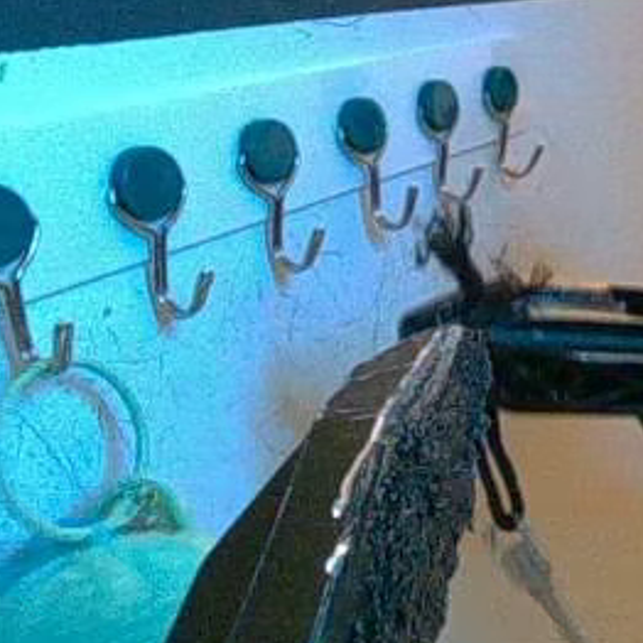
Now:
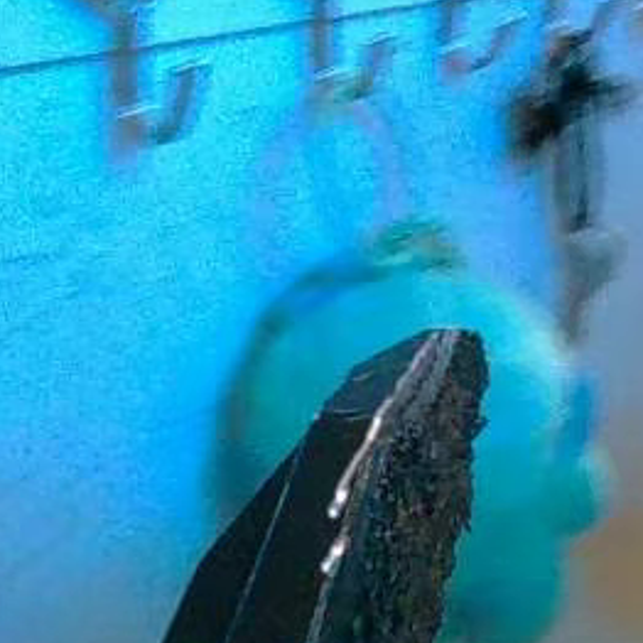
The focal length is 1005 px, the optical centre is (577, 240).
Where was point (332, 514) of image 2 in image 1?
on the gripper
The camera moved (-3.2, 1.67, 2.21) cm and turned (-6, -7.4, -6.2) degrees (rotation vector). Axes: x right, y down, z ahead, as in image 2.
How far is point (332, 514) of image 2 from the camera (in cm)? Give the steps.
Same point in image 1: it moves with the camera, so can't triangulate
Estimated depth ≈ 7.8 cm
